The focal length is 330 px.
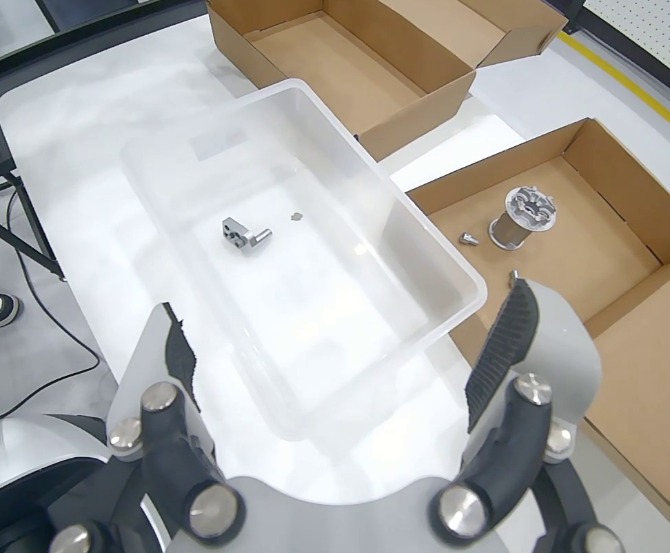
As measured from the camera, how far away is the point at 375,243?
0.372 m

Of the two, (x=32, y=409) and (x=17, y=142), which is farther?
(x=32, y=409)

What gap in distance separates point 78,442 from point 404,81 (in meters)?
0.772

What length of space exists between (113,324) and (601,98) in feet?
7.093

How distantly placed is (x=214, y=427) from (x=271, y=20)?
1.900ft

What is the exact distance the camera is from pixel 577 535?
61 mm

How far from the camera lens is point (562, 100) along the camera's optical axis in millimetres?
1485

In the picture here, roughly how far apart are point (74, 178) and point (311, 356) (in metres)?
0.360

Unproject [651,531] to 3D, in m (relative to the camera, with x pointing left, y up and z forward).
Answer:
(-0.312, -0.254, 0.286)

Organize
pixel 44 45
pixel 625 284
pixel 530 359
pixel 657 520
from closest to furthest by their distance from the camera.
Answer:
pixel 530 359 < pixel 657 520 < pixel 625 284 < pixel 44 45

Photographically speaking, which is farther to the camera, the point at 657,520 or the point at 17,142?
the point at 17,142

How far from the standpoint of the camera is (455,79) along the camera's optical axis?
40.3 centimetres

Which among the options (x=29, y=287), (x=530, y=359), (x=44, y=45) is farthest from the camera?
(x=29, y=287)

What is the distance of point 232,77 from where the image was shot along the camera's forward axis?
476 millimetres

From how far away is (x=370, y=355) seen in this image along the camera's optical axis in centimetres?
33.3

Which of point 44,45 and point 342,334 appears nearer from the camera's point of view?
point 342,334

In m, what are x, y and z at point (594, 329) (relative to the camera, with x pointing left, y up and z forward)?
(-0.249, -0.053, 0.299)

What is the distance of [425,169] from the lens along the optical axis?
43.2 centimetres

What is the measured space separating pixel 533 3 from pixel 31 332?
1408 millimetres

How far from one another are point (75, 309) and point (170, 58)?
0.824 metres

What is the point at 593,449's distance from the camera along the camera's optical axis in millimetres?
313

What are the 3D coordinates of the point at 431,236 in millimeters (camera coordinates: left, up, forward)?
(-83, 32, 287)

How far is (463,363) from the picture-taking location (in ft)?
1.109
